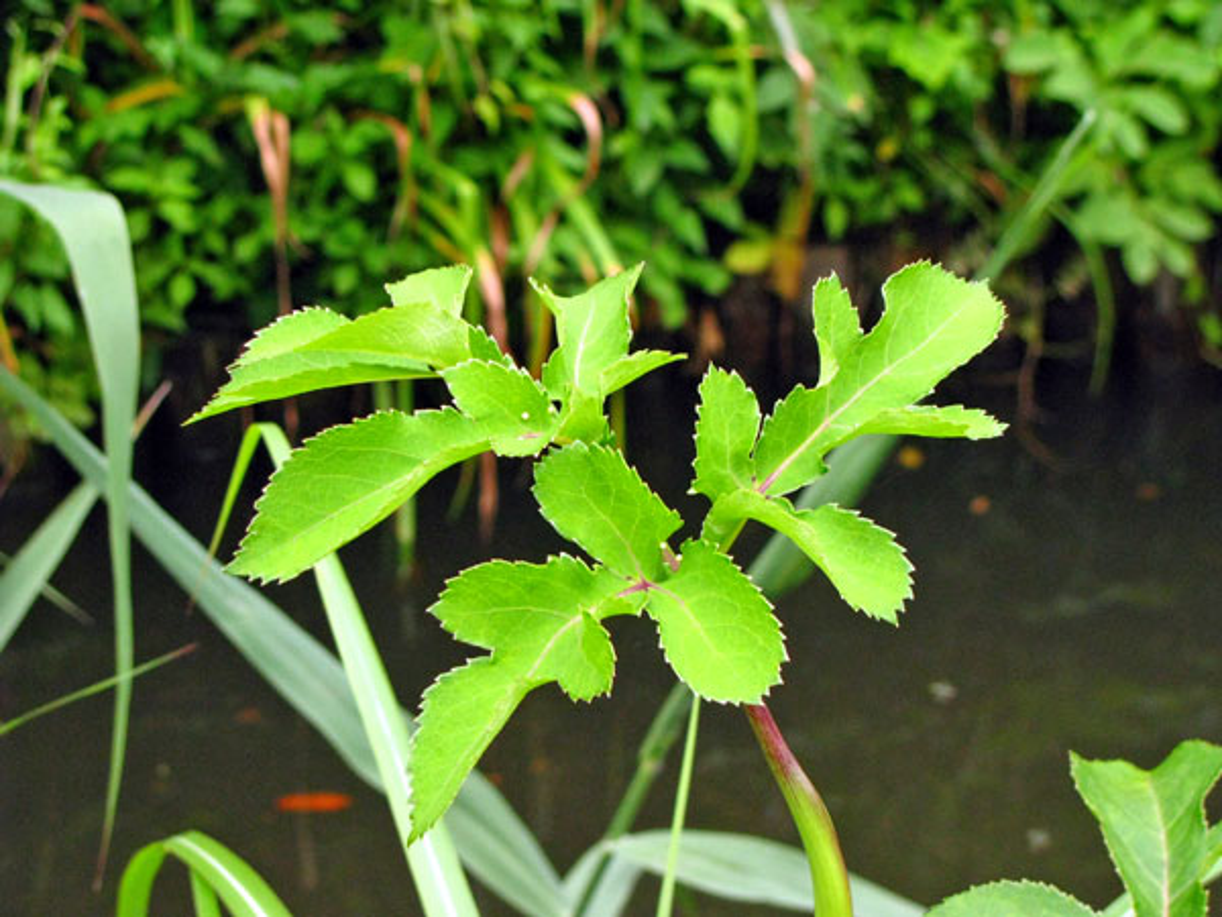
Let me know the depth of the serrated green leaf seen at column 518, row 663. Answer in millimeters. No need to be exact.
=> About 415 mm from the camera.
which one closer to camera, the leaf cluster seen at column 597, row 483 or the orange object in water?
=> It's the leaf cluster.
distance camera the grass blade seen at column 1037, row 200
Answer in millimeters. No need to be exact.
=> About 691 mm from the camera.
